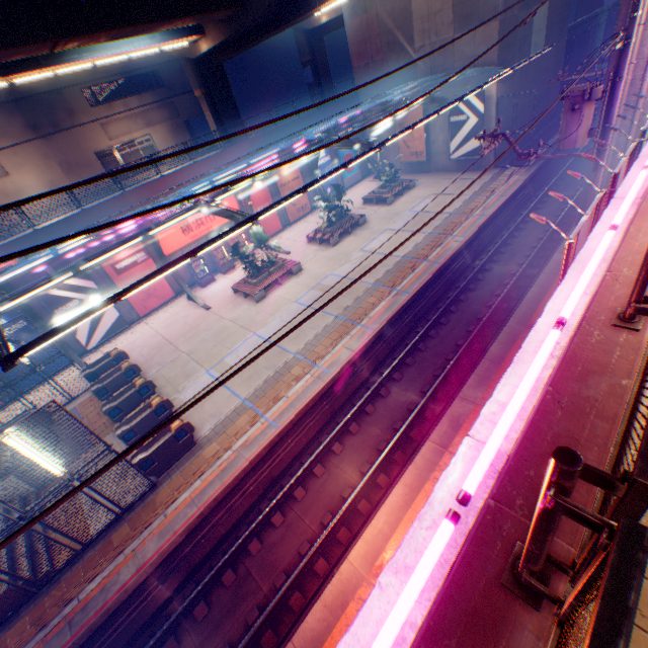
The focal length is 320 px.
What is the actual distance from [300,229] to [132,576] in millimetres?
23671

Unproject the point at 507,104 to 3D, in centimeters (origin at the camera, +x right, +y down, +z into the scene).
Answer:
(1406, -1677, 2478)

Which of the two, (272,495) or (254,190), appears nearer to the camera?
(272,495)

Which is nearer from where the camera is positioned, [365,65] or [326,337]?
[326,337]

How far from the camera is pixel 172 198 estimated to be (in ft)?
44.3

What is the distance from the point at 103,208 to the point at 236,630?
20.7 metres

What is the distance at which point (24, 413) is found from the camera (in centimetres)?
1504

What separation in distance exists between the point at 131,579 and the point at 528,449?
11708 mm

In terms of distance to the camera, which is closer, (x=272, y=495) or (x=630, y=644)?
(x=630, y=644)

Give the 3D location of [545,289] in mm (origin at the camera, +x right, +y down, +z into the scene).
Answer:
(9479, -1497, 13883)

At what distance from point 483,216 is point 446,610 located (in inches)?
883

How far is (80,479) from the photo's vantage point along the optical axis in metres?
9.54

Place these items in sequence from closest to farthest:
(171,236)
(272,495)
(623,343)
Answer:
1. (623,343)
2. (272,495)
3. (171,236)

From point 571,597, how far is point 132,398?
16.0 metres

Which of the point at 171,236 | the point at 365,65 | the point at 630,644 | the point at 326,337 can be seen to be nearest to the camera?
the point at 630,644

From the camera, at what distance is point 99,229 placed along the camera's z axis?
2619mm

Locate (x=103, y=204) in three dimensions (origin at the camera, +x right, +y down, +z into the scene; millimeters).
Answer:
(-12649, -6891, 18609)

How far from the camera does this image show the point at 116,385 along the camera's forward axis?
1553 centimetres

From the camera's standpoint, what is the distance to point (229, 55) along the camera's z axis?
2553 cm

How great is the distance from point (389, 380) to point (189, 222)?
1710 cm

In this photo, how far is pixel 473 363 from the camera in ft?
44.3

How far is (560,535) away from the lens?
1.97 metres

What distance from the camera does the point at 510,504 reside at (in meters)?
2.16
